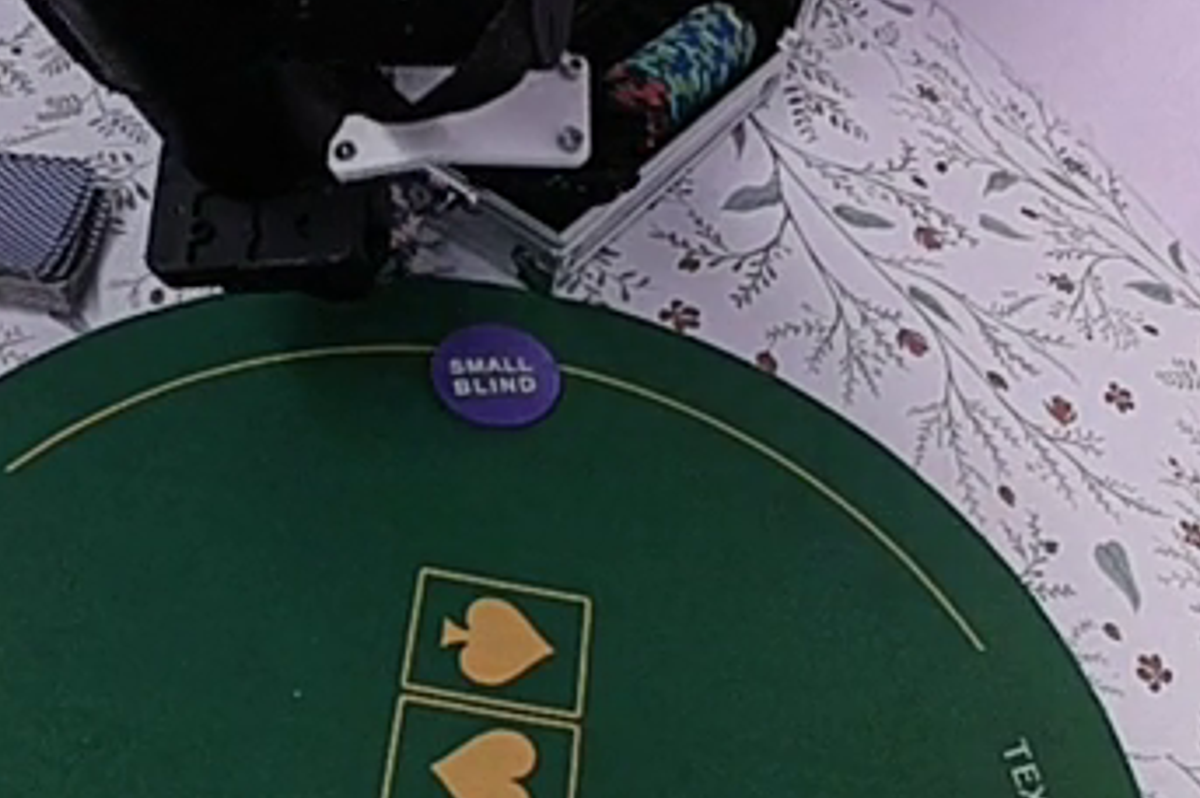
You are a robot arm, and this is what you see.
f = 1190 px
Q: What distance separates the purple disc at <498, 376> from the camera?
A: 428 millimeters.
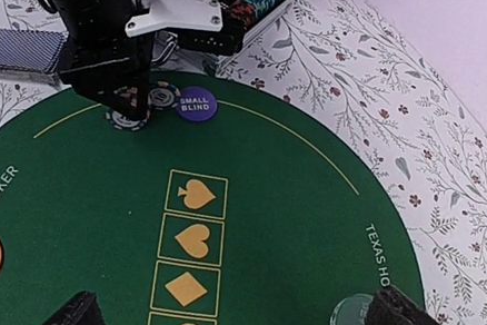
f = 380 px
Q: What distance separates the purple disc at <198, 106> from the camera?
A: 404 millimeters.
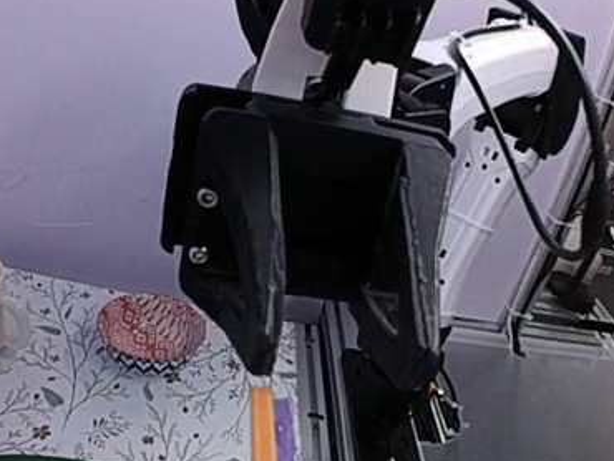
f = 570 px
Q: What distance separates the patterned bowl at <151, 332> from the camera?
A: 632 millimeters.
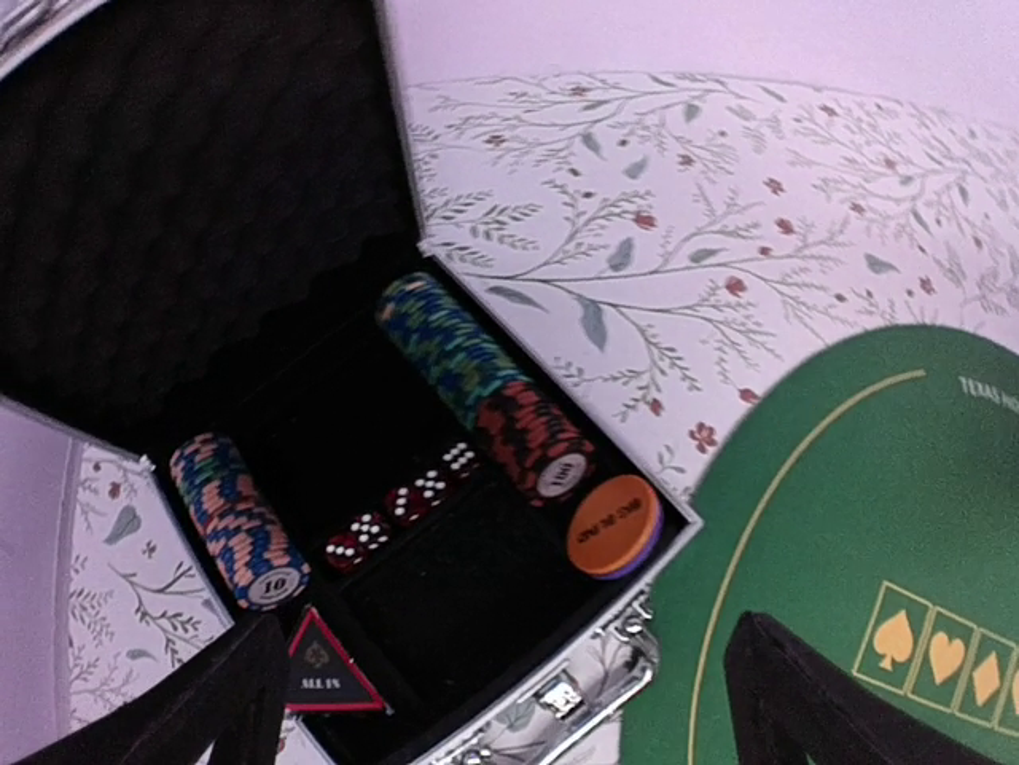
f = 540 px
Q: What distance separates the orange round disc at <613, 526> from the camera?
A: 228 millimeters.
